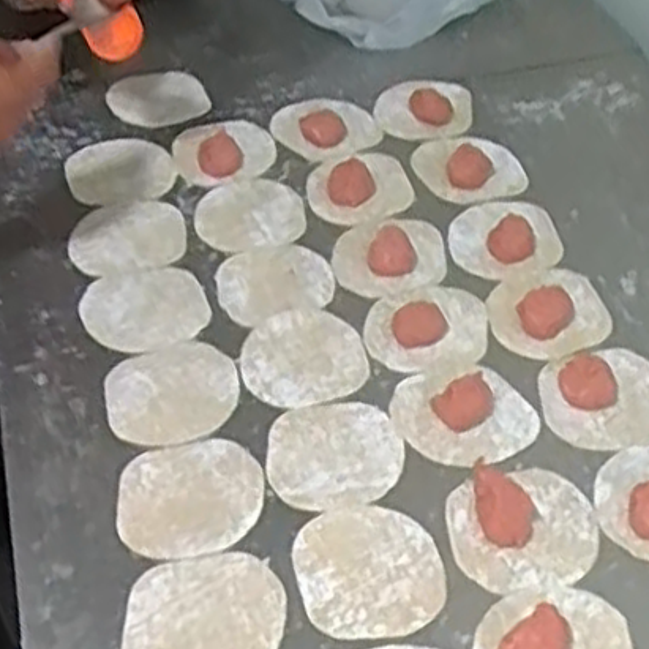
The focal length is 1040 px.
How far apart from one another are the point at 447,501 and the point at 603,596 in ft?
0.332

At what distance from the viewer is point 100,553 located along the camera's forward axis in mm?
602

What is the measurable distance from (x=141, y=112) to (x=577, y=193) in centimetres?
38.6

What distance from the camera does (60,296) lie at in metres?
0.748

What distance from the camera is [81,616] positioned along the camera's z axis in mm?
577

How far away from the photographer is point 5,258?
2.532ft

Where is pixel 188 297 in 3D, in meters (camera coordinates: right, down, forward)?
(-0.098, -0.019, 0.746)

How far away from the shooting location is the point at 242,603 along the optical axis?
57.6cm

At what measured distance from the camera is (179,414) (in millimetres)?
672

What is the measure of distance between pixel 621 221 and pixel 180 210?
34.2 cm

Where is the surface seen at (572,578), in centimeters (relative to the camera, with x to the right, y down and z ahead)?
(13.9, 14.2, 58.8)

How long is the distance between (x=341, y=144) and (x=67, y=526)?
0.402 meters

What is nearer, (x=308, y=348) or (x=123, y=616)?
(x=123, y=616)

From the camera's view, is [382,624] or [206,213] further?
[206,213]

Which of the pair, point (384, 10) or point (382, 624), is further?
point (384, 10)

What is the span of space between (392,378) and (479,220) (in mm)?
180

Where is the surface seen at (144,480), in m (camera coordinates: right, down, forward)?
(-0.110, 0.096, 0.638)

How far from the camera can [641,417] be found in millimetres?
661

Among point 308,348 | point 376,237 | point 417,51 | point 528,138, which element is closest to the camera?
point 308,348

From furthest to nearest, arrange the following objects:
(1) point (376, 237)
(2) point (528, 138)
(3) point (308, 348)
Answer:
(2) point (528, 138) > (1) point (376, 237) > (3) point (308, 348)

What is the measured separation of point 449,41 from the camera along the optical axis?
978mm

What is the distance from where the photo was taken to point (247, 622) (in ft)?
1.859

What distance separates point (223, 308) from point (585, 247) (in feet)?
0.901
